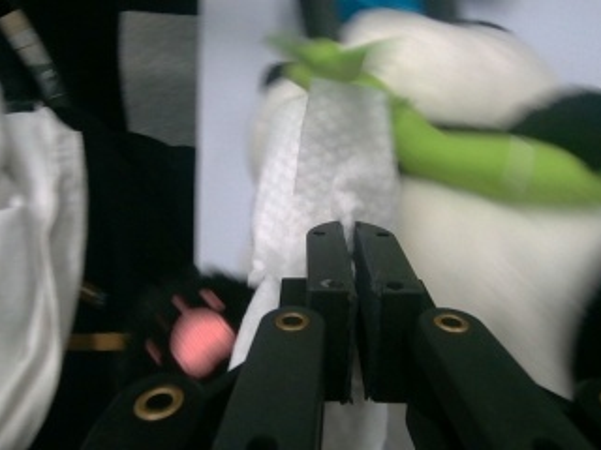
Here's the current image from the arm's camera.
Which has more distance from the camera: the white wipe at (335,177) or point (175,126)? point (175,126)
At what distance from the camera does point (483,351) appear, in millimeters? 61 mm
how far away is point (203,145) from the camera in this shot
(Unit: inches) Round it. 10 in
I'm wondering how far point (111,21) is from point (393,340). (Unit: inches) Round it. 18 in
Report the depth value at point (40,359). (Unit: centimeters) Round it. 24 cm
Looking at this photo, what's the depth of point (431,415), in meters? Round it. 0.06 m
